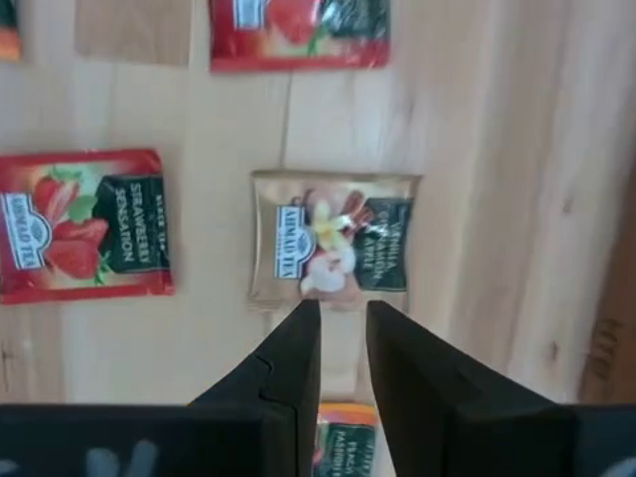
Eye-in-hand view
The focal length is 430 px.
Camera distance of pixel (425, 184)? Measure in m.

The camera is 0.202 metres from pixel (425, 184).

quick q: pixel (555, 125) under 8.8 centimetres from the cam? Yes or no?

No.

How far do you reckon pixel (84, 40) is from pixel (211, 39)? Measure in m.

Roughly 0.052 metres.

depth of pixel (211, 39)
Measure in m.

It's about 0.177 metres away.

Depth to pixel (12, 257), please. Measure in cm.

Roughly 17.8 centimetres from the viewpoint.

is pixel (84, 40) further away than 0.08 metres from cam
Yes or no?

Yes.

